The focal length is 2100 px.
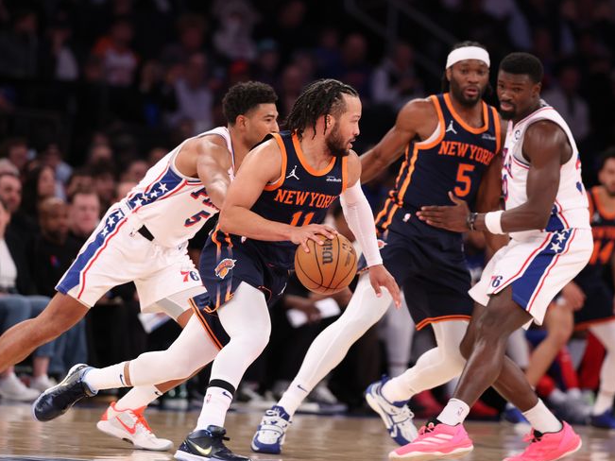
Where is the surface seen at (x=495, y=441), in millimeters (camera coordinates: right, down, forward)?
(1214, 1363, 13586)

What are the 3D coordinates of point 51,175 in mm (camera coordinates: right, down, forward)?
(-2204, -476, 18101)

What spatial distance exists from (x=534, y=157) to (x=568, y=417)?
759 cm

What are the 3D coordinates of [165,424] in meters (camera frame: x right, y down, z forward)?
(-0.89, 1.22, 13.27)

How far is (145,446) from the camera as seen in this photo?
10.6 m

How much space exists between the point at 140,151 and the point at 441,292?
418 inches

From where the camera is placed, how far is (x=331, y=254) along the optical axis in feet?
30.0

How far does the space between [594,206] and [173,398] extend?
379 centimetres

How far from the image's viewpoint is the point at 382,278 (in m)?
10.0

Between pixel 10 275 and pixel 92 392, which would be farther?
pixel 10 275

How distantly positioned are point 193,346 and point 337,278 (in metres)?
0.91

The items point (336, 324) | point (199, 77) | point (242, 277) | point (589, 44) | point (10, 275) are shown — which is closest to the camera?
point (242, 277)

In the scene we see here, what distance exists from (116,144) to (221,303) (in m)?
11.8

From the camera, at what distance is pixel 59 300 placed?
10.6m

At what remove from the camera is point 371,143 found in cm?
2352

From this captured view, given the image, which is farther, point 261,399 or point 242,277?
point 261,399

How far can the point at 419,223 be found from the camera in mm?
11597

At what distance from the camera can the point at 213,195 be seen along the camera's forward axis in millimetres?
9518

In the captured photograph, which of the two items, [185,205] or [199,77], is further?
[199,77]

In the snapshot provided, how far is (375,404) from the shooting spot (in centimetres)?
1193

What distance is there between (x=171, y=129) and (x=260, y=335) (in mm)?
13577

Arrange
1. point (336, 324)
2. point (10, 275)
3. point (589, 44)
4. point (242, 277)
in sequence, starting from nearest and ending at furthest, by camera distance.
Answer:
1. point (242, 277)
2. point (336, 324)
3. point (10, 275)
4. point (589, 44)

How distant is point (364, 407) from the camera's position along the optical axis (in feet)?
58.9
